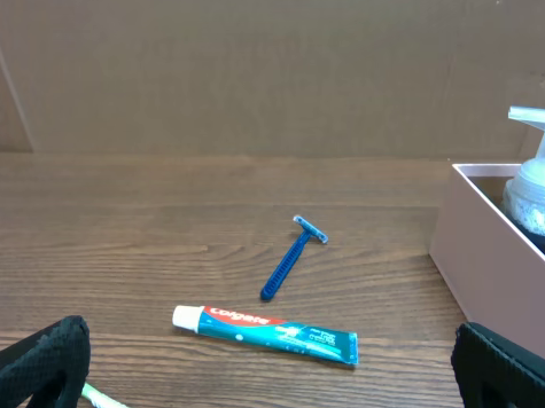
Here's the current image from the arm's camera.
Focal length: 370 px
Tell me how far into the scene the spot at x=292, y=68 sits, measured from the camera. Round it. Reply in plain English.
The depth is 54 cm.
What's the camera depth reading for the spot at x=259, y=175? Round it. Reply in plain English.
Depth: 55 cm.
I'm trying to tell which is farther from the camera, the spot at x=427, y=318 or the spot at x=289, y=147. Reply in plain English.
The spot at x=289, y=147 is further away.
What's the z-distance of the spot at x=231, y=75 from the camera? Round it. Reply in plain English.
That's 55 cm.
Does the spot at x=403, y=233 lie farther from the camera than the spot at x=391, y=45?
Nope
How much is the distance from the spot at x=231, y=75 to the spot at x=292, y=68? Round it. Reply in plain English.
Approximately 9 cm.
Now find how far the spot at x=403, y=233 is from the spot at x=259, y=175. Round it. Reply in plain English.
23 cm or so.
Any idea how far the spot at x=289, y=147 is from the spot at x=391, y=45? Round it. Reply in plain English.
Close to 21 cm.
